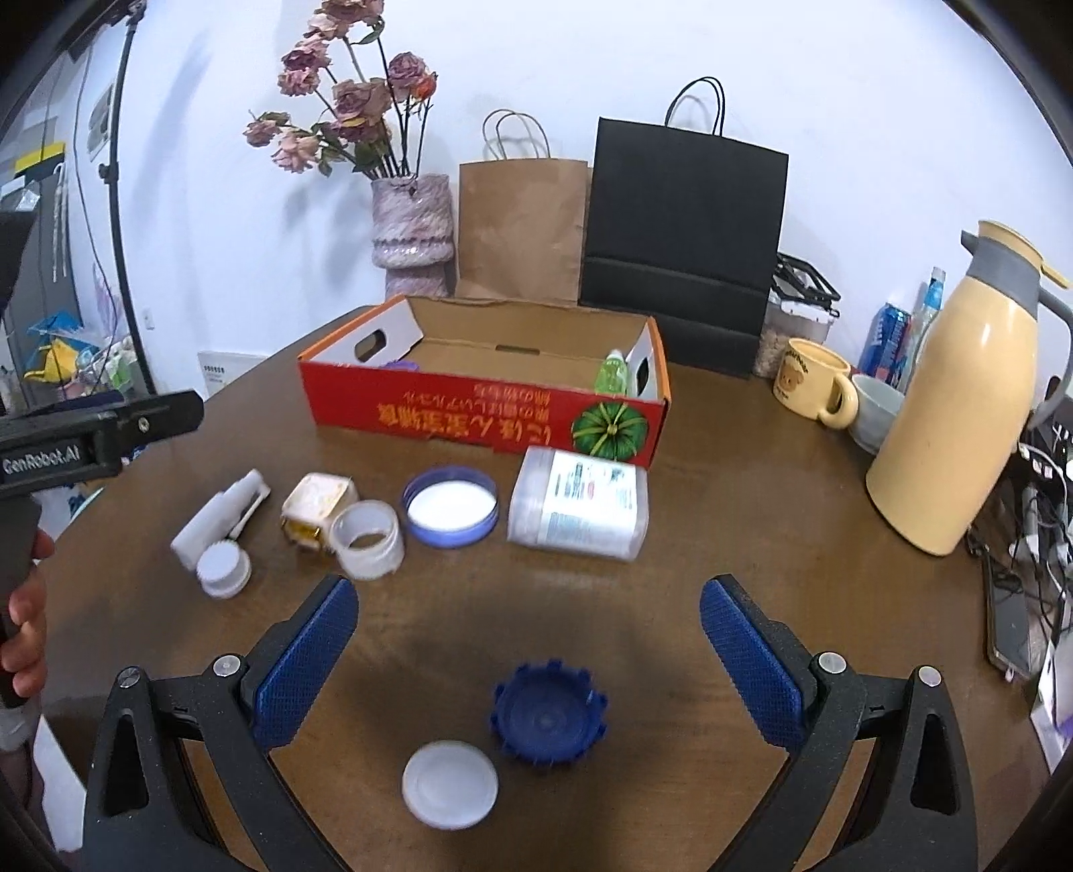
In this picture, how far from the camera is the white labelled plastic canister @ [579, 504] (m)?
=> 0.240 m
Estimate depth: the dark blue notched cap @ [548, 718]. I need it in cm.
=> 16.9 cm
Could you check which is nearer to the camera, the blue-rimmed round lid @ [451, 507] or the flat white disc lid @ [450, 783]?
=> the flat white disc lid
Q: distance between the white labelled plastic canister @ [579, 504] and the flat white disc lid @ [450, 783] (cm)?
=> 16.7 cm
